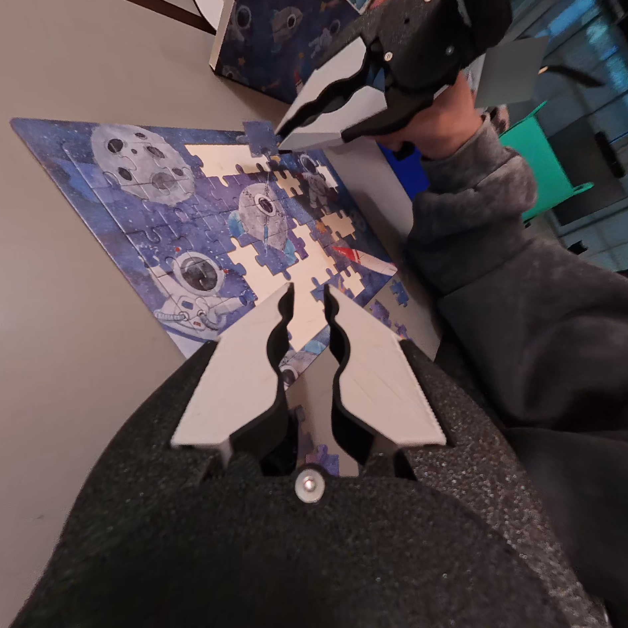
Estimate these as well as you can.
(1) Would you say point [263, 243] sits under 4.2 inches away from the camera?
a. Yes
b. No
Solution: b. No
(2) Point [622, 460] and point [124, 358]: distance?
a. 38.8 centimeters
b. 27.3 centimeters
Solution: a. 38.8 centimeters
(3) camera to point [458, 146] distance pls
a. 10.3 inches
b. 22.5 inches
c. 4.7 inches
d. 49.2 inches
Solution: a. 10.3 inches
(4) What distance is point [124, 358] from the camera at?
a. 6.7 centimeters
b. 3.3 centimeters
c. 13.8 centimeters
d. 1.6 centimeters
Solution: c. 13.8 centimeters
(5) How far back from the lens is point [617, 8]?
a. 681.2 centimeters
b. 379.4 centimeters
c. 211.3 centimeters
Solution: b. 379.4 centimeters
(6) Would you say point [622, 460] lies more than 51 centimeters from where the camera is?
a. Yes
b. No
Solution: b. No
